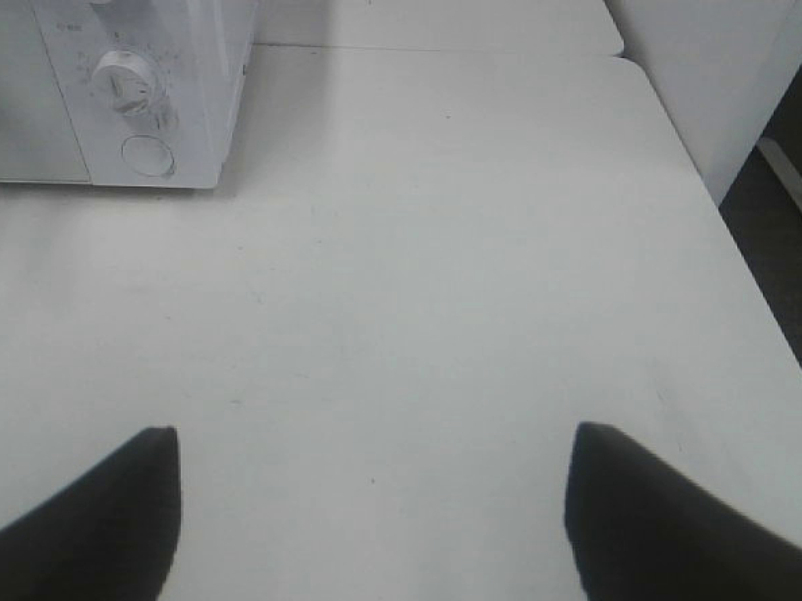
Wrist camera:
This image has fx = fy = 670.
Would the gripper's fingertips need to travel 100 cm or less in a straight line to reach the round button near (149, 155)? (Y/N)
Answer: Y
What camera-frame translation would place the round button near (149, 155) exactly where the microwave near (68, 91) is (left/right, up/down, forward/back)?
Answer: 4.0 cm left; 3.4 cm up; 3.9 cm back
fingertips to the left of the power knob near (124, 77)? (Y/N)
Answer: N
